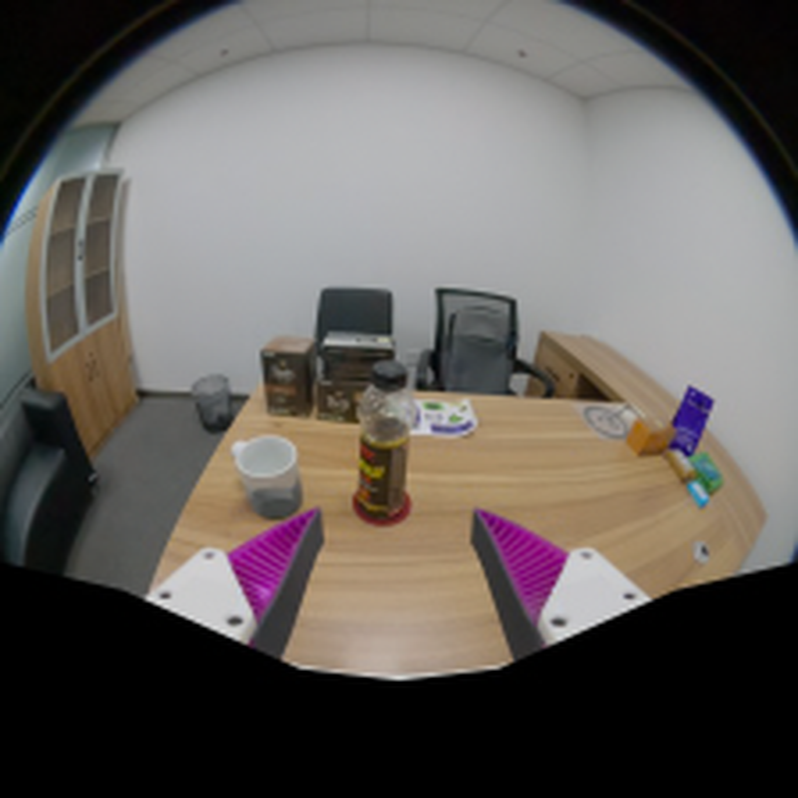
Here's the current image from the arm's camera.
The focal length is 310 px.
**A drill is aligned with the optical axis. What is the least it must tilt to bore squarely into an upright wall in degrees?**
30

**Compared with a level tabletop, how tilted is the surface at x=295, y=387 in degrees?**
90

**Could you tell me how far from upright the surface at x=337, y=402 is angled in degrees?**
3

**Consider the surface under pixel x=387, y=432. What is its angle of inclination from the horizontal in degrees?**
90

